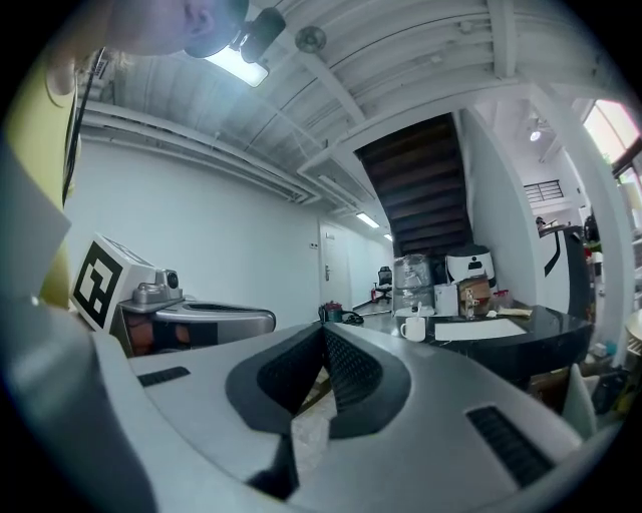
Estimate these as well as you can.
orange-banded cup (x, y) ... no orange-banded cup in this image
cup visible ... Y
